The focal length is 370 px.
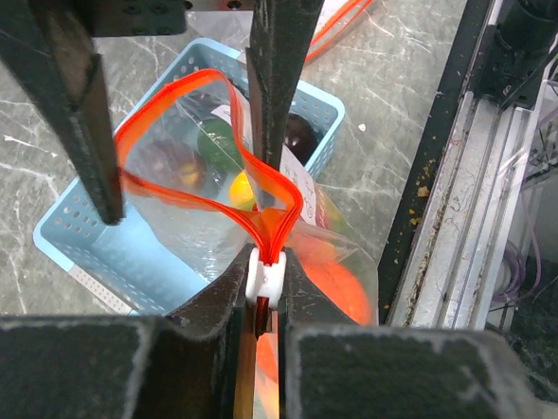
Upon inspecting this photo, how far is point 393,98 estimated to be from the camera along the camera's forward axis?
1.554 ft

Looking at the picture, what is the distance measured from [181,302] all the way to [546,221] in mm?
817

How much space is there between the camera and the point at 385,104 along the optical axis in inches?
18.59

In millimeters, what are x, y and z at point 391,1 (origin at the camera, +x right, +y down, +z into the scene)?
(162, -299, 526)

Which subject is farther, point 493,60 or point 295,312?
point 493,60

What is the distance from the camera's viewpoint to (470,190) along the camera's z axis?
0.422 m

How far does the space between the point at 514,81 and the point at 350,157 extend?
0.223 metres

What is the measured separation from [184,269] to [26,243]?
0.218m

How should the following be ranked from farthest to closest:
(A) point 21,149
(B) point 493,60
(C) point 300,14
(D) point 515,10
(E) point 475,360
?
(A) point 21,149 > (B) point 493,60 > (D) point 515,10 > (C) point 300,14 > (E) point 475,360

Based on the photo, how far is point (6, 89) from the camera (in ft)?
1.844

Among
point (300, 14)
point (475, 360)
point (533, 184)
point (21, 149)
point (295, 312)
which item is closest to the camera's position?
point (475, 360)

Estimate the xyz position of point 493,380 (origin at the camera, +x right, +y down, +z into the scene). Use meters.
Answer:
(0.018, 0.014, 0.031)

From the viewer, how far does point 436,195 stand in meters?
0.426

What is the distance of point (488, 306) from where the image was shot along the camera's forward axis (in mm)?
379

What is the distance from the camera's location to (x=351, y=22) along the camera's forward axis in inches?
20.39

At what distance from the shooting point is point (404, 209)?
1.443 ft

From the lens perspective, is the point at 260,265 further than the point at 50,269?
No

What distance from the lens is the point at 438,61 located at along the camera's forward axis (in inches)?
19.06

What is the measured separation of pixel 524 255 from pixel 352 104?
612 mm

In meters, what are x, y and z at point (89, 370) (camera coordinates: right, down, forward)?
(-0.017, 0.014, 0.032)

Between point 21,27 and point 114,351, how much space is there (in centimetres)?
9.9

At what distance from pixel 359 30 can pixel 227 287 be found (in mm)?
508

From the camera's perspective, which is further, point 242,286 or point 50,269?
point 50,269
